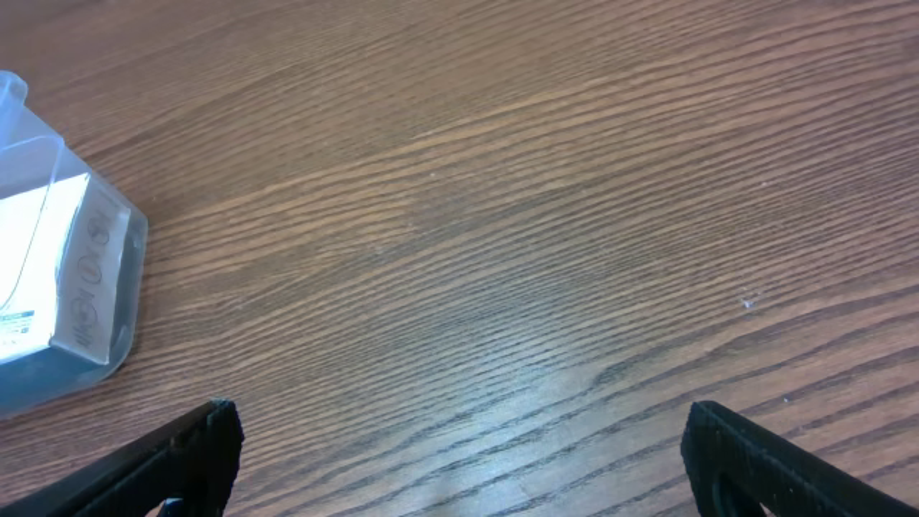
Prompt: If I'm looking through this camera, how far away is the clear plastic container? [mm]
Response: 223

